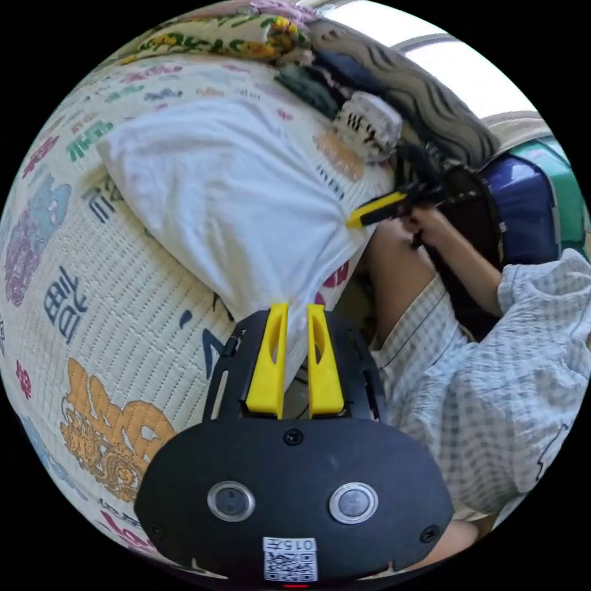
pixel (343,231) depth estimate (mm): 312
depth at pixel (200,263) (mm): 174
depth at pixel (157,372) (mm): 140
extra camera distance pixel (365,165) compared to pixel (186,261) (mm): 303
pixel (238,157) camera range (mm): 210
